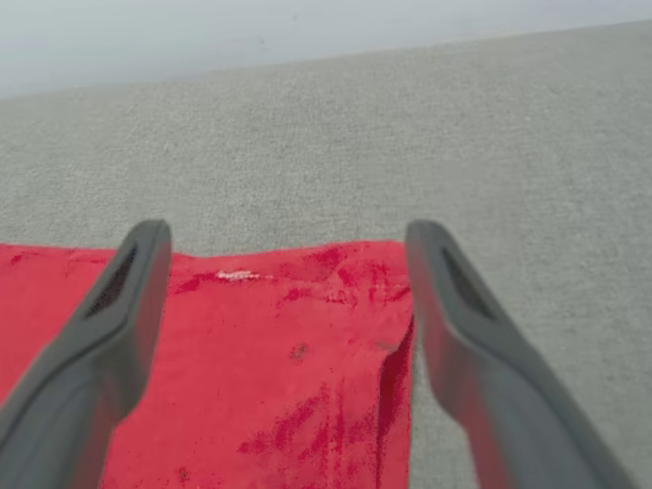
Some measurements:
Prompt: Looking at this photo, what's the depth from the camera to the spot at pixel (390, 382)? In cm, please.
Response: around 22.8 cm

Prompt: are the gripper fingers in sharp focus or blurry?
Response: blurry

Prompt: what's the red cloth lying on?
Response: a grey textured surface

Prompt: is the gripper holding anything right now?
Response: No, the fingers are open with nothing gripped between them.

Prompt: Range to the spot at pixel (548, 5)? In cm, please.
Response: around 57.2 cm

